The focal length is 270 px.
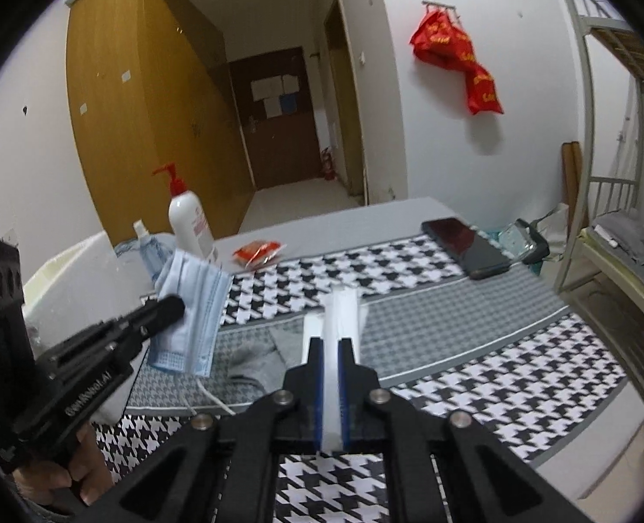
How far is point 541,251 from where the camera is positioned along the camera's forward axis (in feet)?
3.618

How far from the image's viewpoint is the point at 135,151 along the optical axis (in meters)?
1.096

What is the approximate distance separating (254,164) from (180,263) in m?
3.805

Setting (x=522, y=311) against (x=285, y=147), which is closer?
(x=522, y=311)

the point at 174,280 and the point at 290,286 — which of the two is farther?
the point at 290,286

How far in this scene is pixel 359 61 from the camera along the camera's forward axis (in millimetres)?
1406

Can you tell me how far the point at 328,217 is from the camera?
537 mm

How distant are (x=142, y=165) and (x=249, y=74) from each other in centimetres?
270.7

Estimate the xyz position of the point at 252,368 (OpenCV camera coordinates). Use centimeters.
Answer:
(-6.8, 10.3, 23.7)

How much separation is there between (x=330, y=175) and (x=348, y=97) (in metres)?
1.342

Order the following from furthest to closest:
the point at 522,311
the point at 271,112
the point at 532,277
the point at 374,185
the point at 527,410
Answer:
the point at 271,112, the point at 374,185, the point at 532,277, the point at 522,311, the point at 527,410

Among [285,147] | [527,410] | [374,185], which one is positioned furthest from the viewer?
[285,147]

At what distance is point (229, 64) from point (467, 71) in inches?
128.46

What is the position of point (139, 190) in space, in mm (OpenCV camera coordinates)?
(-1044, -422, 1213)

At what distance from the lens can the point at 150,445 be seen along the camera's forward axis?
0.562 ft

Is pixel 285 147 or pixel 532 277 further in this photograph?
pixel 285 147

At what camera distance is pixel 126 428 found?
184 mm

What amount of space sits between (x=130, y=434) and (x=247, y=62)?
4.036 meters

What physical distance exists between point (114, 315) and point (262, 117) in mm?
3716

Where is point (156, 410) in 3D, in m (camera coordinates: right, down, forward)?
(-0.179, 0.155, 0.208)

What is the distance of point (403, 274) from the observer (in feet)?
1.112

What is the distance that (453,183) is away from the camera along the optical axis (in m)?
1.296

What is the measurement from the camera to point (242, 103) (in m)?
3.115
